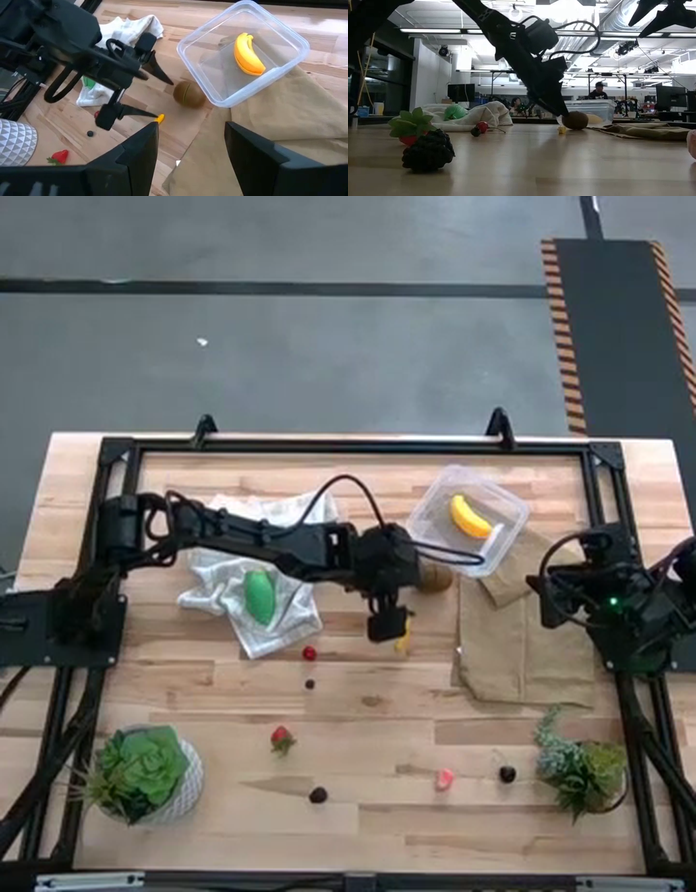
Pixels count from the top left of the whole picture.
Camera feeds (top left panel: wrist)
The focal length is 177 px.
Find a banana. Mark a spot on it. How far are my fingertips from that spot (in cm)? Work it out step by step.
Where the fingertips would meet: pixel (194, 128), depth ≈ 10.9 cm
Banana: pixel (249, 54), depth ≈ 32.8 cm
Forward = object depth − fingertip depth = 32.8 − 10.9 = 21.9 cm
Right of the fingertips ≈ 12.3 cm
Down from the fingertips ≈ -10.1 cm
Distance = √(forward² + right² + down²) = √(21.9² + 12.3² + (-10.1)²) = 27.1 cm
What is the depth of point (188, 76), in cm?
40.4
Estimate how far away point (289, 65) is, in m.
0.258
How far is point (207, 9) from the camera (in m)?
0.461
